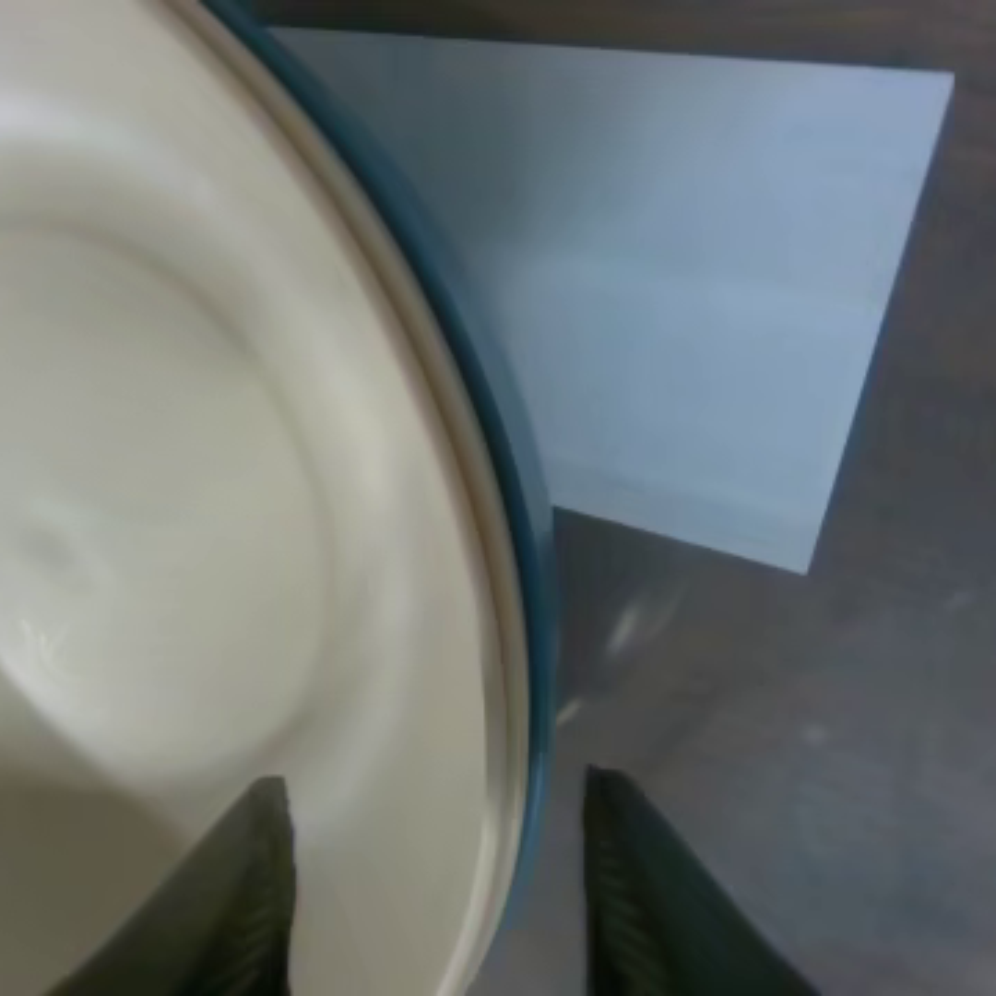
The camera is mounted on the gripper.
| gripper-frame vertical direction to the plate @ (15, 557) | down |
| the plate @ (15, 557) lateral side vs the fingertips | left |
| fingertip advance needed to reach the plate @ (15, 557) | 9.7 cm |
